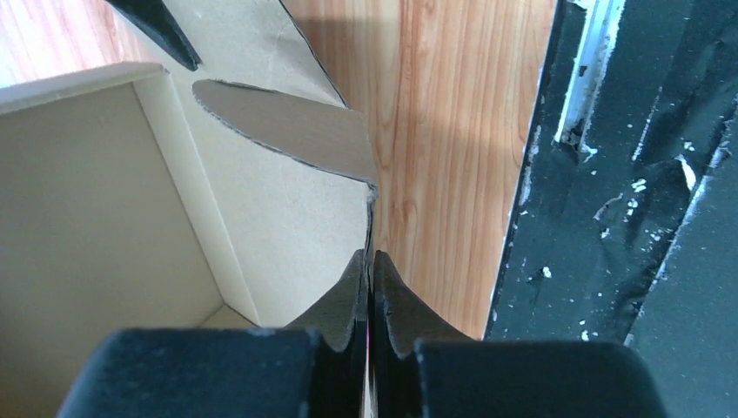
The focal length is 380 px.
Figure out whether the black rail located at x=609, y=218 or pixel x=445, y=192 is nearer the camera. the black rail located at x=609, y=218
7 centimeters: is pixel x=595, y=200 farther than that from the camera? yes
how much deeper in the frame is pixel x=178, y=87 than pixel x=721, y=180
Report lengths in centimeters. 13 centimeters
